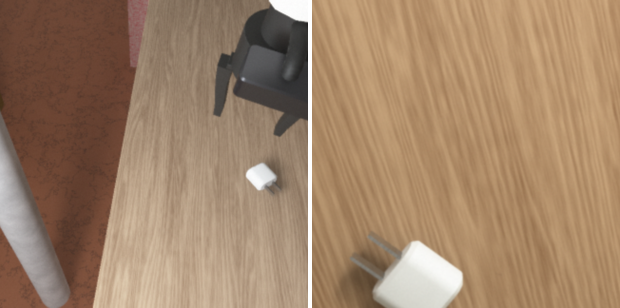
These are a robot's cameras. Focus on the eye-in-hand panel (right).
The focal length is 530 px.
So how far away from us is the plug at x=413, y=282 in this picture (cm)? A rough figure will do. 24 centimetres.
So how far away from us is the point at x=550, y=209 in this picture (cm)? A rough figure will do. 25 centimetres.
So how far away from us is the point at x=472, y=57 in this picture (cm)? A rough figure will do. 24 centimetres.
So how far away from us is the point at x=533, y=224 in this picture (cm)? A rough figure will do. 25 centimetres.
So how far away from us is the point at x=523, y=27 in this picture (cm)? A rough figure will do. 24 centimetres.
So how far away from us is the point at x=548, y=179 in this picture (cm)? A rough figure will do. 25 centimetres.
